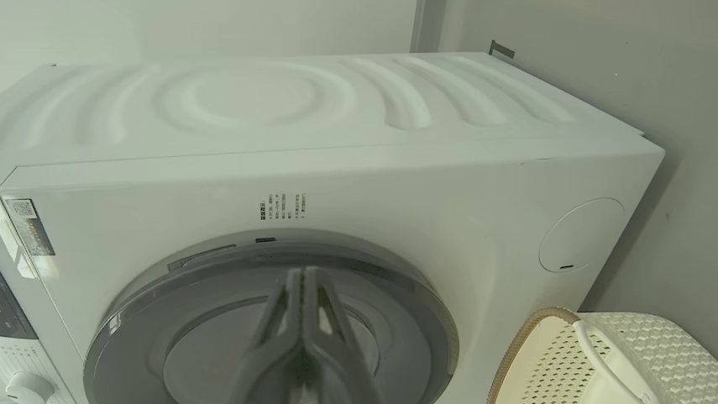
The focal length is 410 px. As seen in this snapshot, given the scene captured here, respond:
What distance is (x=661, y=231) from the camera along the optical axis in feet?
1.720

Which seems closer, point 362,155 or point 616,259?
point 362,155

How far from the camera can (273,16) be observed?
90.4 centimetres

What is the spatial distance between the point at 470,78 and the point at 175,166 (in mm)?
481

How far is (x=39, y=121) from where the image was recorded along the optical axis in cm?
45.2

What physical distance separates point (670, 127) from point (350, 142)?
0.364 m

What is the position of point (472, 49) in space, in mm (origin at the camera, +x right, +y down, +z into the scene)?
(232, -316, 921)

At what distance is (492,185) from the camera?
0.449 meters

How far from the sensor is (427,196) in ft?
1.429

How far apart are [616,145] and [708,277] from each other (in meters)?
0.167

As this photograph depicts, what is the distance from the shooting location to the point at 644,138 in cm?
52.1

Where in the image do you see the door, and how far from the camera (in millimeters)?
(140,364), 441 millimeters

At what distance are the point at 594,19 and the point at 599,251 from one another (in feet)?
1.035

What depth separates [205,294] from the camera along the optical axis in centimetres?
39.9

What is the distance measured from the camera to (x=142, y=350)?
0.429 metres

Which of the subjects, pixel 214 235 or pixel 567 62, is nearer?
pixel 214 235

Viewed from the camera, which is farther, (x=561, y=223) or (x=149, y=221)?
(x=561, y=223)

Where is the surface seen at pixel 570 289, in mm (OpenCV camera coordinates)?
(278, 117, 582)
